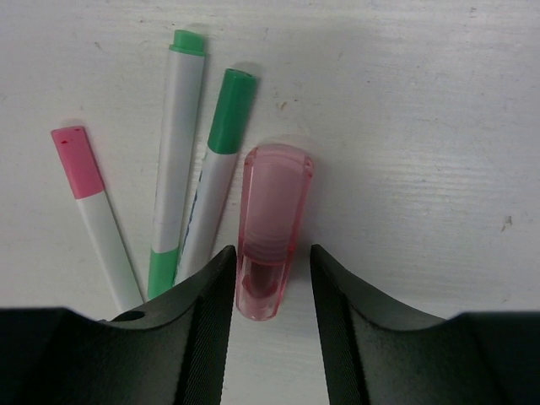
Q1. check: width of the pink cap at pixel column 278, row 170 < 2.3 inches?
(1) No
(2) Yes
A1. (2)

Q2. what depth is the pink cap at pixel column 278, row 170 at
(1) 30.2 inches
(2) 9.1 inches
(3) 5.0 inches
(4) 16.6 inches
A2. (3)

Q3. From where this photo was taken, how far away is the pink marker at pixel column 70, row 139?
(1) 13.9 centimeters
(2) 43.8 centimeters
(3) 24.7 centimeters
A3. (1)

